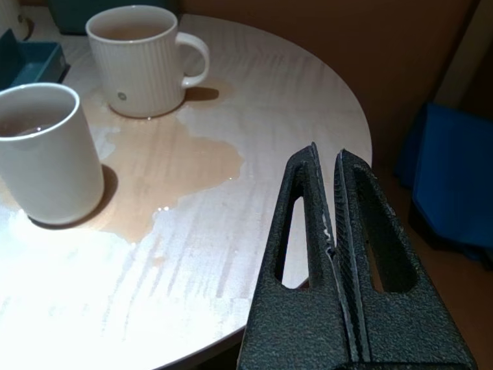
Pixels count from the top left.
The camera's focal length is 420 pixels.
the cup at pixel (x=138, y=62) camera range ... 424 mm
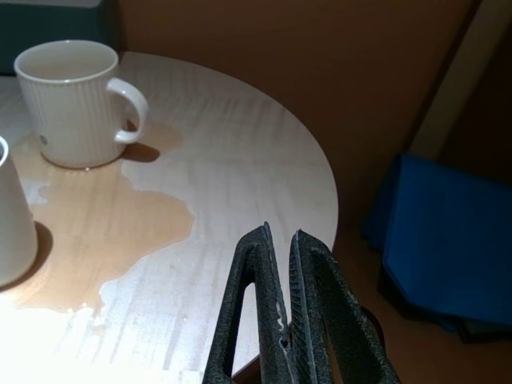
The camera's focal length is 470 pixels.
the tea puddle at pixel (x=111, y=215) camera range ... 422 mm
